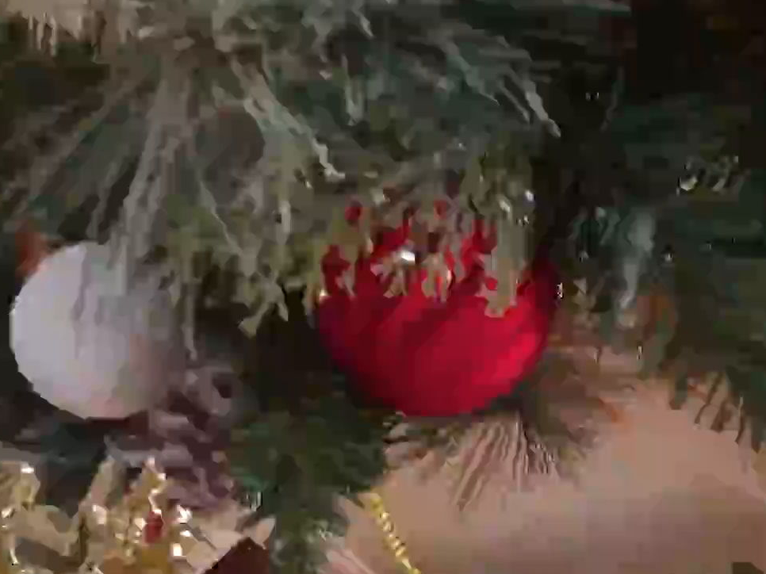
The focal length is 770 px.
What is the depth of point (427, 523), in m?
1.25
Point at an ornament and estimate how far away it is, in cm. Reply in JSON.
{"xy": [98, 349], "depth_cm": 27.0}
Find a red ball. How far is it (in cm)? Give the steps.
Position in the image: (423, 354)
Edges: (316, 315), (549, 331)
Apparent size = √((549 - 316)² + (331 - 315)²) = 234 px
True size ≈ 6.8 cm
Depth = focal length × true size / apparent size = 770 × 6.8 / 234 = 22.4 cm
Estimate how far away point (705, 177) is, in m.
0.20
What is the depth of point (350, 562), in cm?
136.4
